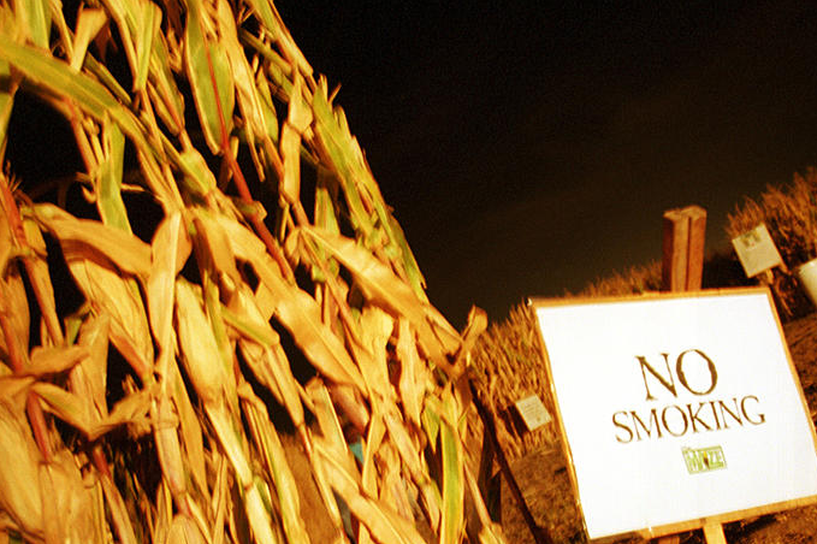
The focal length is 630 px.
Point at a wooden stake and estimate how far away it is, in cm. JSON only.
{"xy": [678, 278], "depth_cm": 144.8}
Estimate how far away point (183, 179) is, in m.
0.896
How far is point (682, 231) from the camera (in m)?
1.386
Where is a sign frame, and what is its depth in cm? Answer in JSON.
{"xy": [702, 518], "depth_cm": 131.3}
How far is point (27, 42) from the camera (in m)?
0.799
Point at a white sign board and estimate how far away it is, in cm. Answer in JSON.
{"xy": [680, 409], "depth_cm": 135.6}
